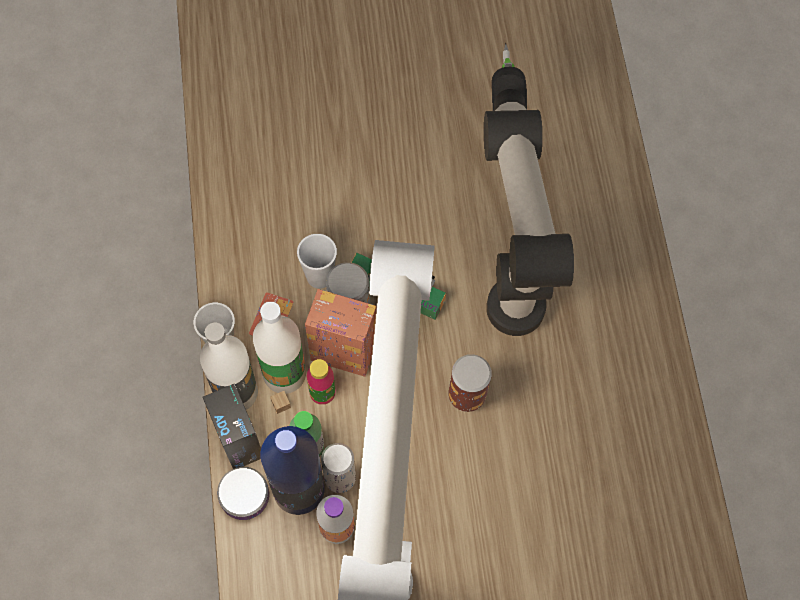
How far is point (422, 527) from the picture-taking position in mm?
2065

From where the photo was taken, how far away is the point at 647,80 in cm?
331.3

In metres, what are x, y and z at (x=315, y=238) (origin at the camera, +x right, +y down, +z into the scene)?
(-0.148, -0.108, 2.152)

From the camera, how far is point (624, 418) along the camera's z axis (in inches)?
84.29

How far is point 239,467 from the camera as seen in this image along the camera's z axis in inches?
81.33

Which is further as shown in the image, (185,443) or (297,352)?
(185,443)

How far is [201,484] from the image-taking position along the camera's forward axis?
288.3cm

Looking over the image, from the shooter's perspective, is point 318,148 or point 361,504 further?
point 318,148

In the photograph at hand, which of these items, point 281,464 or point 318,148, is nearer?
point 281,464

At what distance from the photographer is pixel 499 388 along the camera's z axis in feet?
7.08

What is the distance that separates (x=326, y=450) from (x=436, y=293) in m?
0.38

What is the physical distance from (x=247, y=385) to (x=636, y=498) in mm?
686

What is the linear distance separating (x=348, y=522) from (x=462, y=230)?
610 millimetres

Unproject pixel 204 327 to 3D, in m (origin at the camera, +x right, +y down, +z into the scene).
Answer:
(-0.342, 0.048, 2.152)

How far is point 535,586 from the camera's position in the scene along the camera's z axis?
2.03 metres

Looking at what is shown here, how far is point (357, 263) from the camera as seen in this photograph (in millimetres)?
2203

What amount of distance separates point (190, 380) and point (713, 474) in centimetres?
136.5
